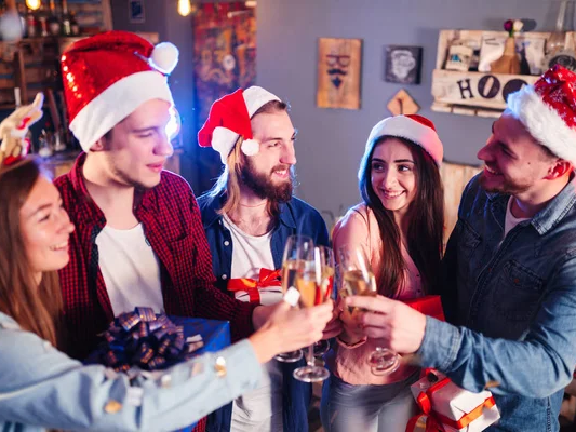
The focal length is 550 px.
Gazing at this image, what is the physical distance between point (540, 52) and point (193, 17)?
13.4 ft

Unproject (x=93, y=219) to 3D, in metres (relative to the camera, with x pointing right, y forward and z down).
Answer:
(-0.54, 1.52, 0.01)

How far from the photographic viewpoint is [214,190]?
232 cm

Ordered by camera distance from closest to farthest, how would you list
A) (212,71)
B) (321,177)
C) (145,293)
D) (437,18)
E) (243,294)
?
(145,293) → (243,294) → (437,18) → (321,177) → (212,71)

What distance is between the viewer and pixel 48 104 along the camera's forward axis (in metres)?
5.01

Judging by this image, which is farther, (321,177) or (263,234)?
(321,177)

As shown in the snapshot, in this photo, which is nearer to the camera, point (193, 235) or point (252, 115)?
point (193, 235)

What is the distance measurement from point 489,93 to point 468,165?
526 millimetres

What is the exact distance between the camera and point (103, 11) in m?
5.38

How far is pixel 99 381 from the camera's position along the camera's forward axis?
3.56ft

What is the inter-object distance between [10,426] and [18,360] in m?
0.19

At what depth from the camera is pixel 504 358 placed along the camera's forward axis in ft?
4.59

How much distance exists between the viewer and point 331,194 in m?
4.70

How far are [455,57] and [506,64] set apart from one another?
335 mm

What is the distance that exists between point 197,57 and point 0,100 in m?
2.30

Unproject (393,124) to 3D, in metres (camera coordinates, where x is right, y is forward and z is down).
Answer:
(0.38, 2.00, -0.33)

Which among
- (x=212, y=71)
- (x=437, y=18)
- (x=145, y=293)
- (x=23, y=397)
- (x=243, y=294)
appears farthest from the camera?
(x=212, y=71)

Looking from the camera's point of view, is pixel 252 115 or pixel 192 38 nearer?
pixel 252 115

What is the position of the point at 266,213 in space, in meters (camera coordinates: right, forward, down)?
(-0.08, 2.14, -0.01)

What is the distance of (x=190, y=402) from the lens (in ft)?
3.69

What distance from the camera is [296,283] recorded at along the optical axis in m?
1.40

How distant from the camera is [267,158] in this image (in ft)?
7.03

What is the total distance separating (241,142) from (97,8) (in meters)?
4.07
